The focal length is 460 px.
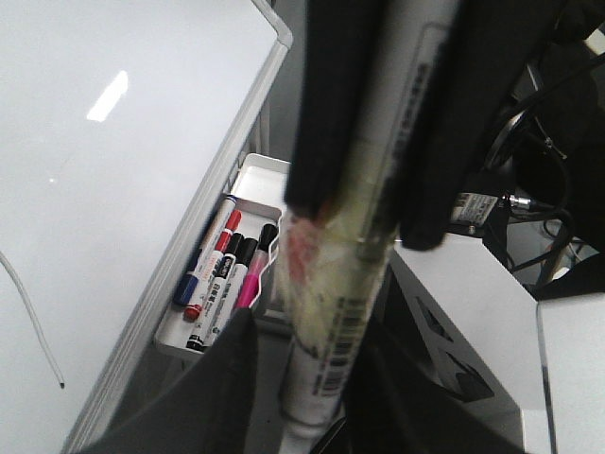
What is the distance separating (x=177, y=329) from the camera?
461 mm

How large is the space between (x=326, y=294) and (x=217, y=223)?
0.467 meters

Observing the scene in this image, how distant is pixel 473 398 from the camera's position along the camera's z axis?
52.5 centimetres

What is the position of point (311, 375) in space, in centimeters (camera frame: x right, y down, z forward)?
(0.2, 3.3, 9.1)

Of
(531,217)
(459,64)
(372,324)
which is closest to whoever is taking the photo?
(459,64)

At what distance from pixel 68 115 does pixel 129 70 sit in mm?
70

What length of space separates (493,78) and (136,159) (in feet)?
1.012

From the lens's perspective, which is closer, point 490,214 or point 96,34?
point 96,34

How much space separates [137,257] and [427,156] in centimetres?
28.0

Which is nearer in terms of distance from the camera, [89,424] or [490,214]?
[89,424]

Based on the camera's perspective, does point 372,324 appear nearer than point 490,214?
Yes

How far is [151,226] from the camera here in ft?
1.093

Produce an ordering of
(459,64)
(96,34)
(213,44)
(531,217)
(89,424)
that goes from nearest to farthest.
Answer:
(459,64)
(89,424)
(96,34)
(213,44)
(531,217)

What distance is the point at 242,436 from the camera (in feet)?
0.305

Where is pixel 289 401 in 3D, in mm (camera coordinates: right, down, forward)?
(-3, 40, 96)

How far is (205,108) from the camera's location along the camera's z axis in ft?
1.350

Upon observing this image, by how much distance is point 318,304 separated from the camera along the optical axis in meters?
0.085

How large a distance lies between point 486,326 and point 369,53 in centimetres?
44.4

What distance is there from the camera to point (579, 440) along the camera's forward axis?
130mm

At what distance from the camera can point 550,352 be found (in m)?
0.149

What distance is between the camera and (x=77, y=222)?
0.293 meters

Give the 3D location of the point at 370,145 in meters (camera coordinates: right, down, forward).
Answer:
(0.011, -0.010, 0.076)

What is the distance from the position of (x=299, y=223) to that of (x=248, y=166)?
602 mm
